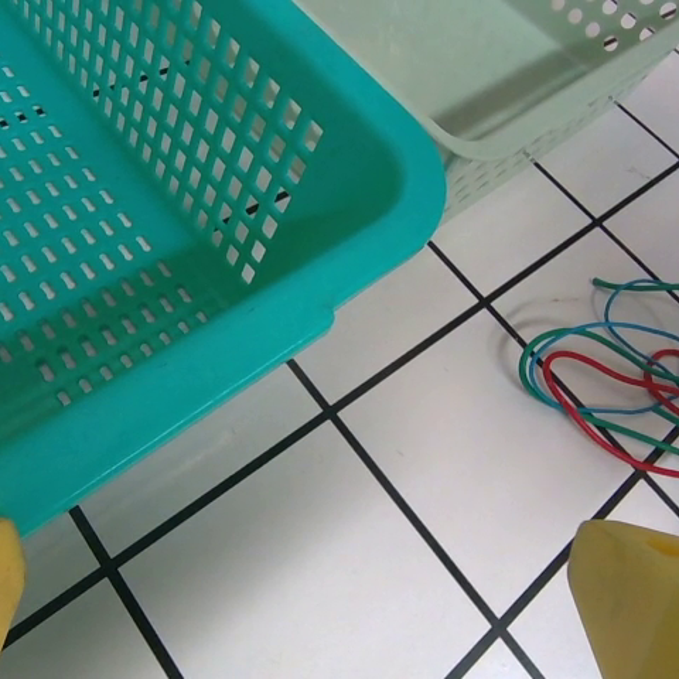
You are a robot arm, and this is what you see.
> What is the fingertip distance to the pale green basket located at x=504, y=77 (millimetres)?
350 millimetres.
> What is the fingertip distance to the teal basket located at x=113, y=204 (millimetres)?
200 millimetres.
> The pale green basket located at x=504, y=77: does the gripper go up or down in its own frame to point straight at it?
Up.
